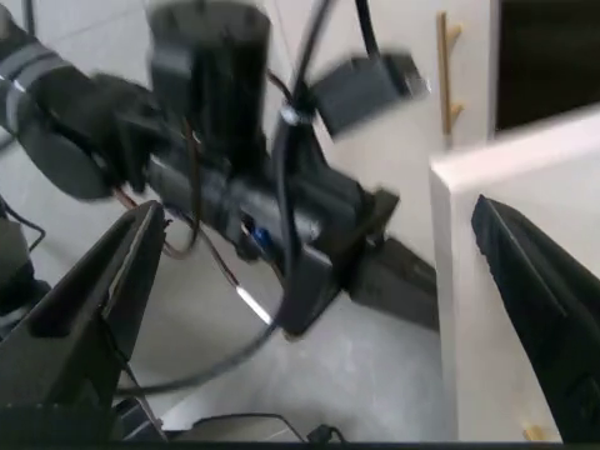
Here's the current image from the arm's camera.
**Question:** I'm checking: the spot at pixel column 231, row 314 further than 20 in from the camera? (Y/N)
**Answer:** Y

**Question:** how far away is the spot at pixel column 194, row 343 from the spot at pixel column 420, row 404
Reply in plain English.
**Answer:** A straight line from the spot at pixel column 420, row 404 to the spot at pixel column 194, row 343 would be 20.4 in long.

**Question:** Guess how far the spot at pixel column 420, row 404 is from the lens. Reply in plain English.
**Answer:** The photo places the spot at pixel column 420, row 404 at a depth of 32.4 in.

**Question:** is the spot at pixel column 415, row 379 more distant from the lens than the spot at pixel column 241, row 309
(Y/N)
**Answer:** N

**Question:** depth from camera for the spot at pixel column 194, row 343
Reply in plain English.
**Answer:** Seen from the camera, the spot at pixel column 194, row 343 lies at a depth of 37.8 in.

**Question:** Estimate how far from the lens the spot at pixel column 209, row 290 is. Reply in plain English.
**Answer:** The range from the camera to the spot at pixel column 209, row 290 is 36.2 in.

